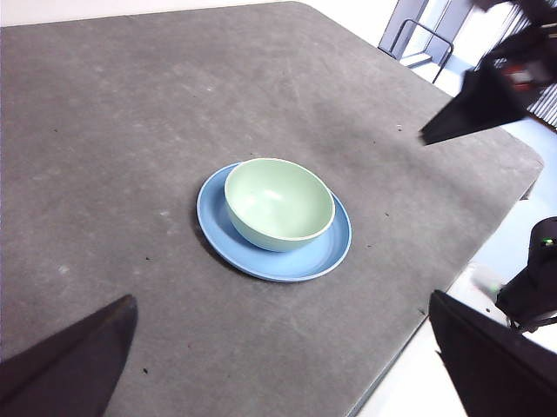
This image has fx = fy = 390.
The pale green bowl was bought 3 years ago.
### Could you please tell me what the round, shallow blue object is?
A blue plate

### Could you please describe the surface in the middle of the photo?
It is a dark grey-brown tabletop with a rounded corner.

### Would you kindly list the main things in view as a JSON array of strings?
["green bowl", "blue plate", "table", "dark gripper parts"]

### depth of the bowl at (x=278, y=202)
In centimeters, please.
54.2 cm, roughly.

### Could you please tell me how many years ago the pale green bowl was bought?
The pale green bowl was bought 3 years ago.

